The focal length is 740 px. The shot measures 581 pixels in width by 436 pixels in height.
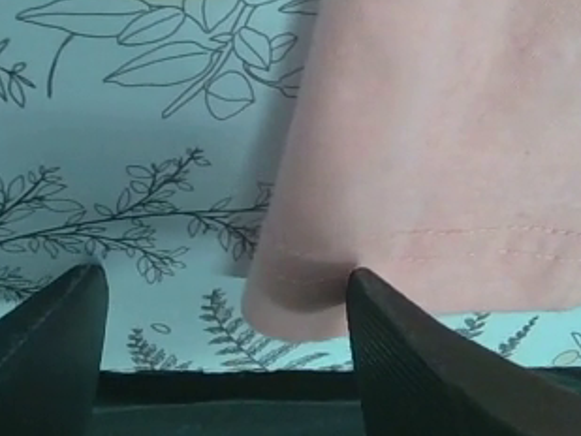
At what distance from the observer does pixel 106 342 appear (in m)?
0.16

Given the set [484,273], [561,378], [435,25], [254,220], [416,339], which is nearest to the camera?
[416,339]

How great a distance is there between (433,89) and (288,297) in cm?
5.4

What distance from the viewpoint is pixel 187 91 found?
0.12 meters

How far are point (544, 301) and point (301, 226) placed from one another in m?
0.07

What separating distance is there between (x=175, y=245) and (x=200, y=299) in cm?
1.9

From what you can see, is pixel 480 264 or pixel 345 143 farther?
pixel 480 264

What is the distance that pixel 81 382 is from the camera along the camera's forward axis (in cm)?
13.0

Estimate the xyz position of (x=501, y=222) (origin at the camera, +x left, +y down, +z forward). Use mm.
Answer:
(-45, 1, 163)

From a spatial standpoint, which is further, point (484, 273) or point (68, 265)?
point (484, 273)

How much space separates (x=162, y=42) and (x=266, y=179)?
0.124 ft

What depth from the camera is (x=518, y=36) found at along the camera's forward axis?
13.4cm

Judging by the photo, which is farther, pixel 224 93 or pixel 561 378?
pixel 561 378

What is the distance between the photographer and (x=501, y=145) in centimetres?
14.9

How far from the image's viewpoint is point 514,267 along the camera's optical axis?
0.17 metres

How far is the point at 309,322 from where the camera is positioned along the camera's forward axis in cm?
16.6

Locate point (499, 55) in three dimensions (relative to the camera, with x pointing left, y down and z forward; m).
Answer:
(-0.037, -0.029, 0.135)

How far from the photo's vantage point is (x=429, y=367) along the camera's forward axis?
0.09 meters

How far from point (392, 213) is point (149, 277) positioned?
51mm

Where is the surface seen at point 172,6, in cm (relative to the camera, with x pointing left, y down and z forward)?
(1.8, -3.3, 11.2)

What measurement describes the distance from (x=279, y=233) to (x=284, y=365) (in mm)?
55

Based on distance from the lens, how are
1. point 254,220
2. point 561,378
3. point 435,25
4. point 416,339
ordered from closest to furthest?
point 416,339, point 435,25, point 254,220, point 561,378

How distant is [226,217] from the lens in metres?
0.15
